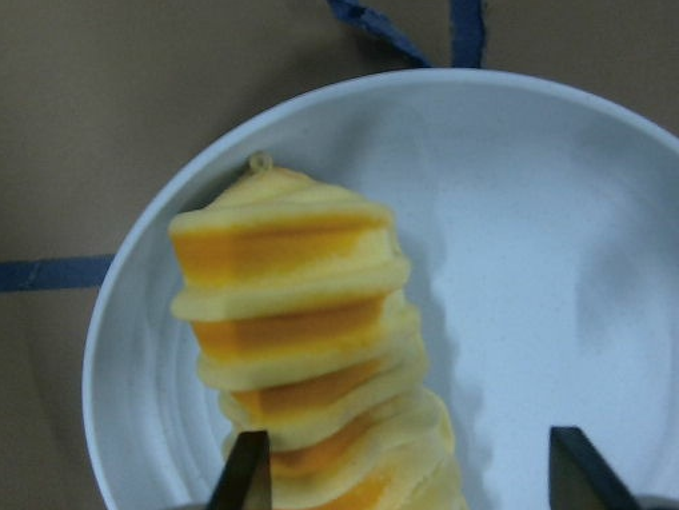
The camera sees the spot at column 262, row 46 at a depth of 17.2 cm.
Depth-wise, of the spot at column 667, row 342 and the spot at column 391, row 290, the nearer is the spot at column 391, row 290.
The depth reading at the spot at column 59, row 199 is 19.2 cm.
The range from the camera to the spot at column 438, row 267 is 18.4 cm.
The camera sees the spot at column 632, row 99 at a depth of 16.6 cm.
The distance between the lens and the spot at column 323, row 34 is 16.9 cm.
